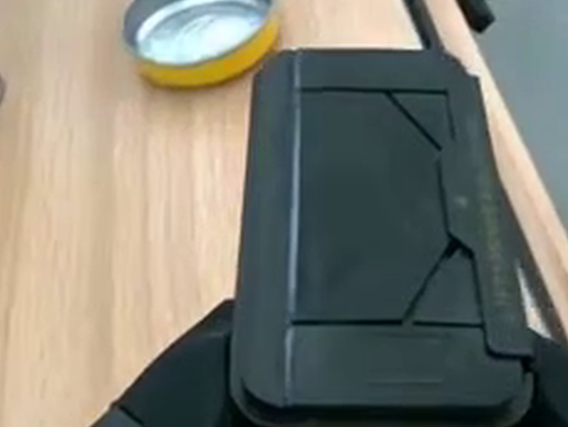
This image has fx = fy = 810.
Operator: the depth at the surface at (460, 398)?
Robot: That's 0.07 metres.
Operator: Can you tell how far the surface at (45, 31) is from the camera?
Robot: 0.26 metres.
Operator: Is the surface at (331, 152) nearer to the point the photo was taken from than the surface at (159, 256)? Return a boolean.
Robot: true
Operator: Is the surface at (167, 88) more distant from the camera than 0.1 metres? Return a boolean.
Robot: true
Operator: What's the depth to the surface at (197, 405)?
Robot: Roughly 0.07 metres from the viewpoint.
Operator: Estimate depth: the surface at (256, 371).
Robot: About 0.08 metres.
